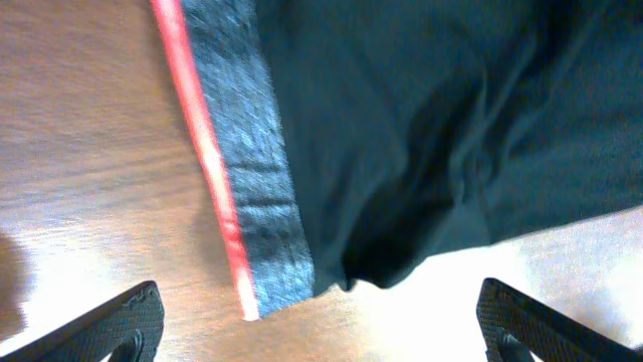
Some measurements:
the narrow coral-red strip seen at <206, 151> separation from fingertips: 5 in
